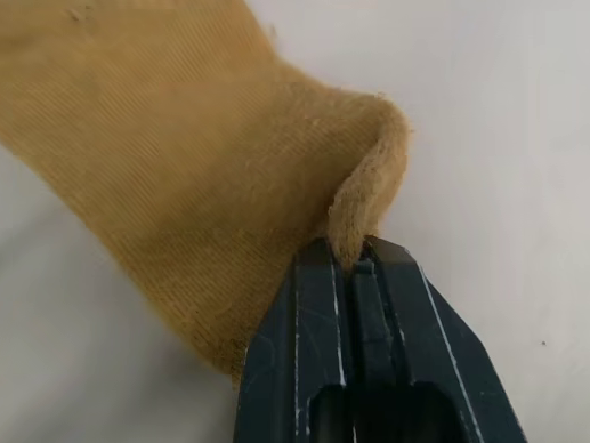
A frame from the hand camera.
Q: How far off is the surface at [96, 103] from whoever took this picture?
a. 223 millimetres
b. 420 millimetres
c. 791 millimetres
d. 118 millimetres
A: d
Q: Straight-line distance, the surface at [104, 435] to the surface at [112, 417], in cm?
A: 0.4 centimetres
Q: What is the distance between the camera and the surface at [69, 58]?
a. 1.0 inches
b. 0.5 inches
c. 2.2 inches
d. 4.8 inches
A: d
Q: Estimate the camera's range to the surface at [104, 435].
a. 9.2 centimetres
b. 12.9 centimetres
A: a
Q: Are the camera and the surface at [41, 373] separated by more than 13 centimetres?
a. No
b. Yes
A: a
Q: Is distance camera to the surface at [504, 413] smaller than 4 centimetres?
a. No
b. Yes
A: a
